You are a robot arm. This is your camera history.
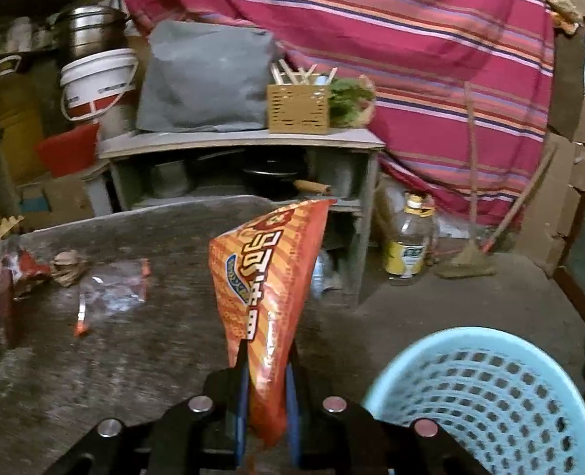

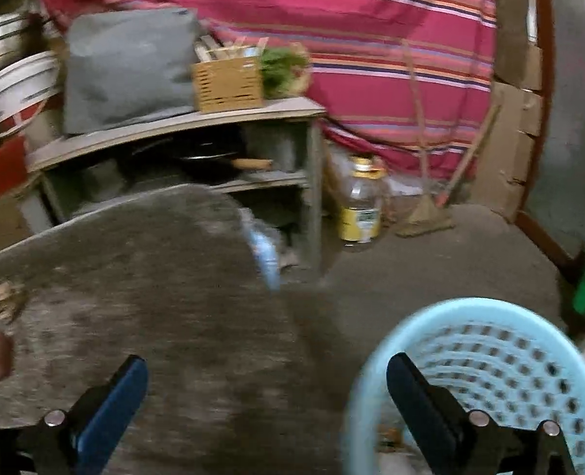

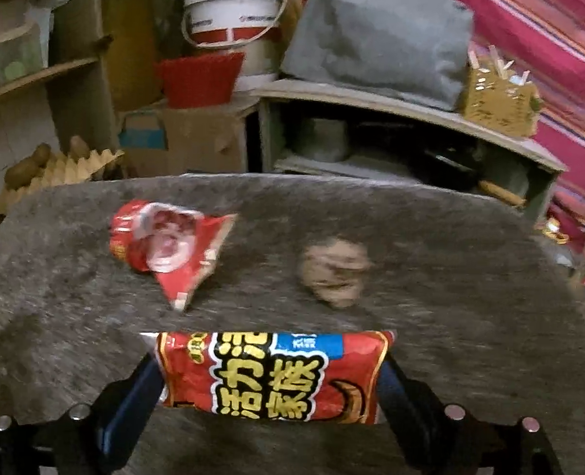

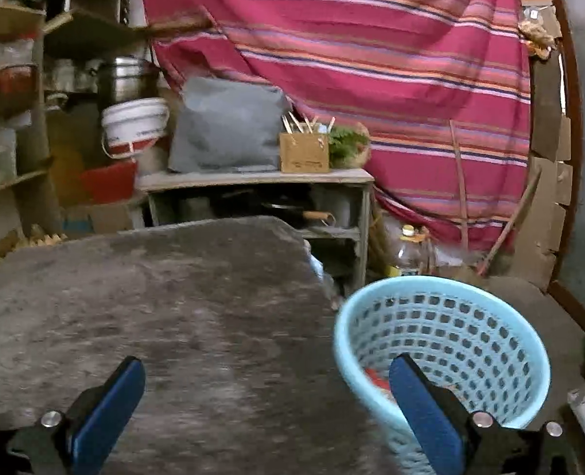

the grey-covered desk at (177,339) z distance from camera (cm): 28.3
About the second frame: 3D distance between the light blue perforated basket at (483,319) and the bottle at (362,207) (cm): 82.2
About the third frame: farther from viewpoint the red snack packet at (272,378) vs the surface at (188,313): surface at (188,313)
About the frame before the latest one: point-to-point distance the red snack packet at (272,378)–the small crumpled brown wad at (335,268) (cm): 10.3
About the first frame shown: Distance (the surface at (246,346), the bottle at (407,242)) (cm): 101.7
